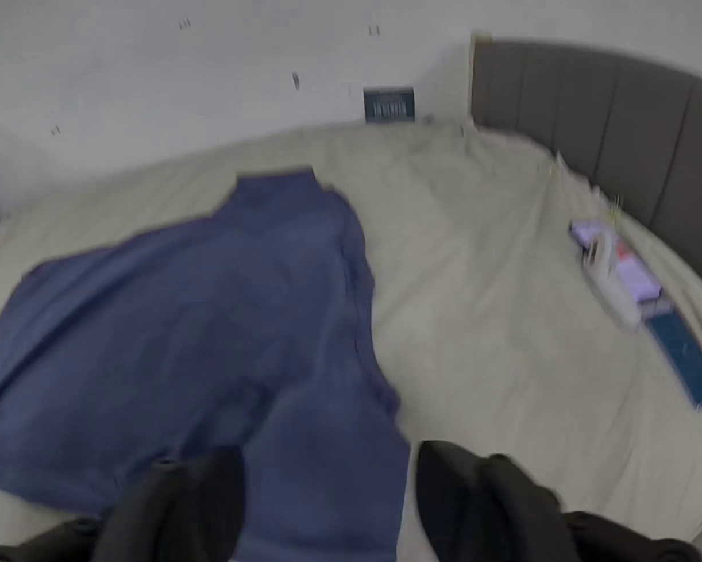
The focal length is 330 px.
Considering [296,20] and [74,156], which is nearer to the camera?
[296,20]

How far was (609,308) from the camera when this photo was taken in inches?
12.11

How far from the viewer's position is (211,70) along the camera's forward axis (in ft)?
2.918

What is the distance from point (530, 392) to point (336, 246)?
0.277 meters

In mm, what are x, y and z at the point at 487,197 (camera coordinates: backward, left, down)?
(-501, -225, -139)

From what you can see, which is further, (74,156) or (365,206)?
(74,156)

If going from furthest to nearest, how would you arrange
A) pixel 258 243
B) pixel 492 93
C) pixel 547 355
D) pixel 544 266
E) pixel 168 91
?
pixel 168 91 > pixel 492 93 > pixel 258 243 > pixel 544 266 > pixel 547 355

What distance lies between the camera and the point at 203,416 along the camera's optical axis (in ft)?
0.822

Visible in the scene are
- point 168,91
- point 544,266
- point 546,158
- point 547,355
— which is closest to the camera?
point 547,355

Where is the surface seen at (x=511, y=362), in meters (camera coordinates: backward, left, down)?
(-0.276, -0.151, 0.074)

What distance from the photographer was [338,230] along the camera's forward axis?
0.436 metres

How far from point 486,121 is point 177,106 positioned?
1.018 metres

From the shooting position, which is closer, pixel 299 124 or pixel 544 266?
pixel 544 266

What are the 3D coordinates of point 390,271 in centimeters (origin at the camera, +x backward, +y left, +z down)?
(-38.3, -4.6, -1.1)

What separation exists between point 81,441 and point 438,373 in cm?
35.2

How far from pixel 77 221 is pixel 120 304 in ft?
1.647

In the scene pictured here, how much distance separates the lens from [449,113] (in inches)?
42.64

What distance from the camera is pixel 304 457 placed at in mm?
218

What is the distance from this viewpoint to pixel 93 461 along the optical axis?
204 millimetres

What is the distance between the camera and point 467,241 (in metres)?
0.414

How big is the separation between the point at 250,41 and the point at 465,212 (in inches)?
36.42

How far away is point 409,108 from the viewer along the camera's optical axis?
3.489ft

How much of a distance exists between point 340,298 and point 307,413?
131 millimetres
